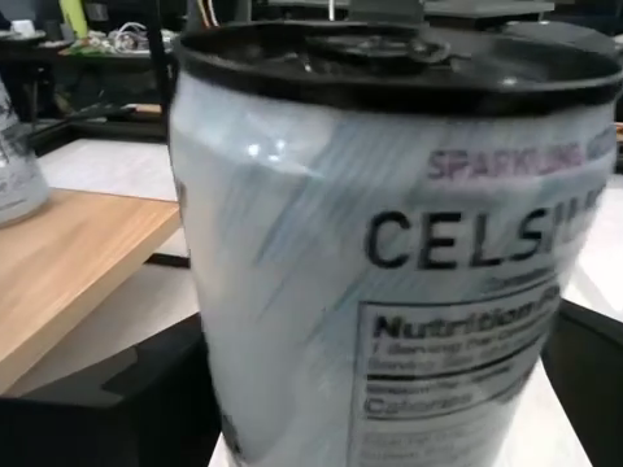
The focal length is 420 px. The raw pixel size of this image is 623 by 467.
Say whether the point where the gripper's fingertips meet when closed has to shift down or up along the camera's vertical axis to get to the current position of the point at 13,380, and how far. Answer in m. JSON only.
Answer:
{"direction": "down", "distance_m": 0.032}

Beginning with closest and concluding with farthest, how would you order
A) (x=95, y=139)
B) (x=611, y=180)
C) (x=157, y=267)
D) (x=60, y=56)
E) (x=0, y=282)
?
(x=0, y=282), (x=157, y=267), (x=611, y=180), (x=95, y=139), (x=60, y=56)

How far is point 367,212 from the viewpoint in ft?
0.16

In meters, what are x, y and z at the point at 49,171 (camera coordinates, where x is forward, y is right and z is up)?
(0.427, -0.250, 0.059)

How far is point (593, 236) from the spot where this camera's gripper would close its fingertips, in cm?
28.4

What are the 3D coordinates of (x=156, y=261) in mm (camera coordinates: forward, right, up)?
(287, -102, -19)

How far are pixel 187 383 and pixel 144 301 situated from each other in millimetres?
193

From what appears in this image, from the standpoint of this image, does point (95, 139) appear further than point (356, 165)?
Yes

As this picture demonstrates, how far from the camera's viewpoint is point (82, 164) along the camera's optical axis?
443mm

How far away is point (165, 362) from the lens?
71 millimetres

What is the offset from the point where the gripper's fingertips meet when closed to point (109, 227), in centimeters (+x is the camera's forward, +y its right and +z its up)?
(12.8, -12.8, 2.3)

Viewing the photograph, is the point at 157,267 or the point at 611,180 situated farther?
the point at 611,180

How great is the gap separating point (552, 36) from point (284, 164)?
917 mm

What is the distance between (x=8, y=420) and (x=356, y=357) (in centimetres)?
4.0

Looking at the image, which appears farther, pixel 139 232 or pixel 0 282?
pixel 139 232

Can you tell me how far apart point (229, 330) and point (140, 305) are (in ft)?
0.68

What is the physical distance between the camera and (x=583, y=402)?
0.08 metres

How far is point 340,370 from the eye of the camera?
0.202 ft

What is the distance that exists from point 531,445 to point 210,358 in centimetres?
15.5

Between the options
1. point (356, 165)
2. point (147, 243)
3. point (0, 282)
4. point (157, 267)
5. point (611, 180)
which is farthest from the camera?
point (611, 180)

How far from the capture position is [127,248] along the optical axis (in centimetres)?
21.7

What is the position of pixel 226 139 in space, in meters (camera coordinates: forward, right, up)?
(0.052, -0.010, 0.011)

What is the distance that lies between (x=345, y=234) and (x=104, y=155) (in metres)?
0.48

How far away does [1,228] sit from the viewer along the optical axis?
9.27 inches

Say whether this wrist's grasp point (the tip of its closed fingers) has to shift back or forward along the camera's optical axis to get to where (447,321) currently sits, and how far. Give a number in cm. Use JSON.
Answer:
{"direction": "back", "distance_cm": 5.1}

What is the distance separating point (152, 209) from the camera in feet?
0.83

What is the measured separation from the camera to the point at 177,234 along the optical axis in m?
0.31
